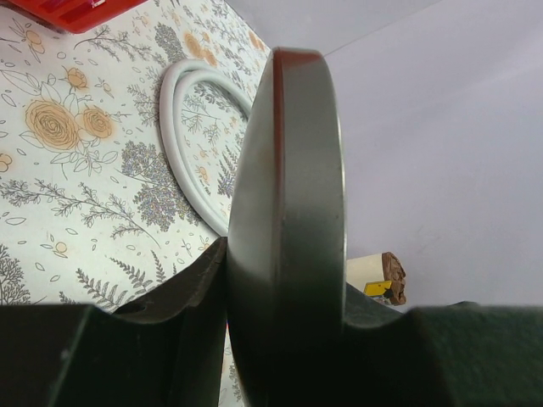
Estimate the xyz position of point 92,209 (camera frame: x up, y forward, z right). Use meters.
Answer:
(-0.002, 0.254, -0.132)

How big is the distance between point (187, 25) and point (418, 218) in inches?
26.60

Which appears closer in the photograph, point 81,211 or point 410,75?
point 81,211

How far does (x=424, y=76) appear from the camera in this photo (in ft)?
2.742

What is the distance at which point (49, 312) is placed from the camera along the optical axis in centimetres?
3.4

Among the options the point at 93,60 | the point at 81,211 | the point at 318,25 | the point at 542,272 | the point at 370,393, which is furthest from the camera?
the point at 318,25

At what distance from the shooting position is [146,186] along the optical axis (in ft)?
1.023

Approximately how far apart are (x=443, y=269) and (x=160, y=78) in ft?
2.488

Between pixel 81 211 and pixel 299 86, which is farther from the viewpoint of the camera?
pixel 81 211

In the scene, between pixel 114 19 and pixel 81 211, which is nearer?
pixel 81 211

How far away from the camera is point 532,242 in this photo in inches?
28.54

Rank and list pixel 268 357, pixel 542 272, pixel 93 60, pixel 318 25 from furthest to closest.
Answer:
pixel 318 25
pixel 542 272
pixel 93 60
pixel 268 357

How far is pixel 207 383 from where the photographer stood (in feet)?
0.279

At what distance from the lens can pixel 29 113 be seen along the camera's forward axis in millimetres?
231

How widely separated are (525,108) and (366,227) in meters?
0.444

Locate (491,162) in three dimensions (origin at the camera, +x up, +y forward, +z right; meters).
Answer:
(0.103, 0.763, 0.526)

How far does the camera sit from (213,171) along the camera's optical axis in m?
0.423

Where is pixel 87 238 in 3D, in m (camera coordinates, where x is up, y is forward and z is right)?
(-0.024, 0.244, -0.131)

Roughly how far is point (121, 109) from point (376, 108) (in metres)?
0.739

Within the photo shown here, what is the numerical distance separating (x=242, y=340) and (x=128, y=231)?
21.9 cm

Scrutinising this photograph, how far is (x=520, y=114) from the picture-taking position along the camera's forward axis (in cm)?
74.1

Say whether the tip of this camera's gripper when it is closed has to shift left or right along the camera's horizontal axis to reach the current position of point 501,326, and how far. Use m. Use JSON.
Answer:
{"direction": "right", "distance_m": 0.025}

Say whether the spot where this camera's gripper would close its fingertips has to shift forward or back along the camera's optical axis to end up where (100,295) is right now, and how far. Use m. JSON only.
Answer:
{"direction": "forward", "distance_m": 0.090}

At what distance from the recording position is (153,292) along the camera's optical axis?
0.086 metres

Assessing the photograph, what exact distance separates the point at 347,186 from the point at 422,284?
1.027 ft

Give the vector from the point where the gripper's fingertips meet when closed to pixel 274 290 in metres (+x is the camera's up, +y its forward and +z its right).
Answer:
(0.001, -0.082, 0.003)

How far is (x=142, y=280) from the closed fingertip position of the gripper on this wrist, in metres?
0.168
